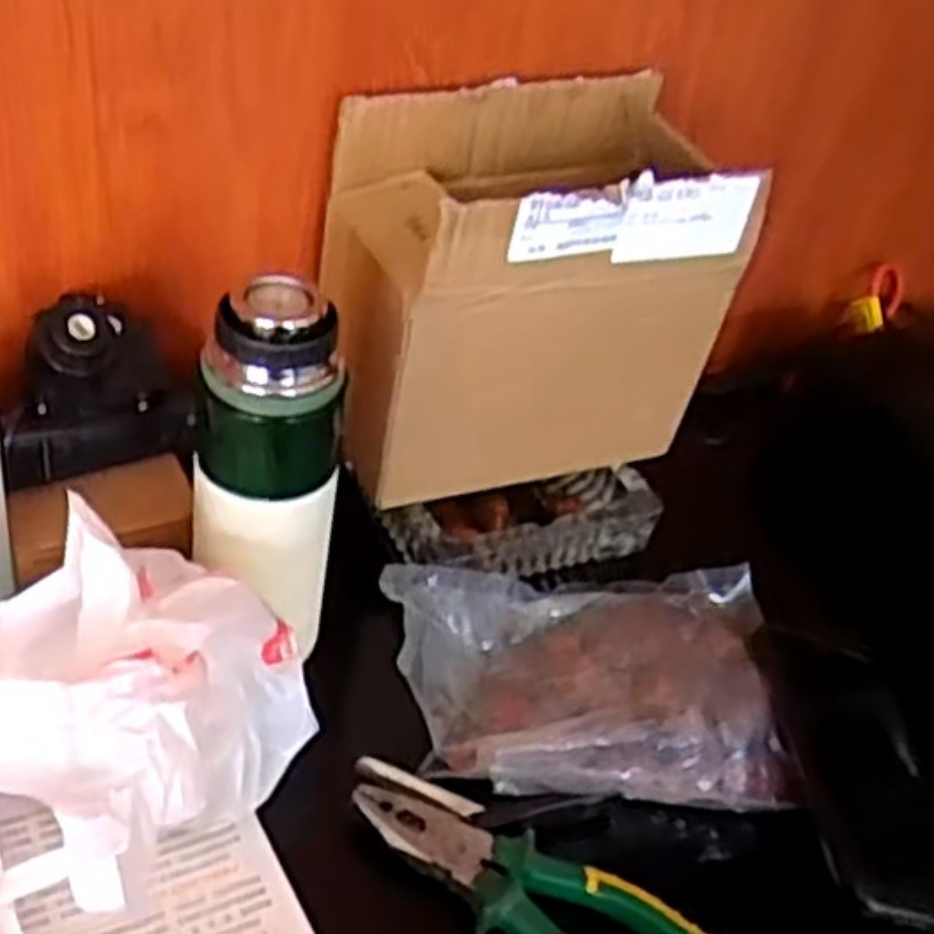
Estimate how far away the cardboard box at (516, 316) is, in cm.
64.2
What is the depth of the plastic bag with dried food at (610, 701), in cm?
59.3
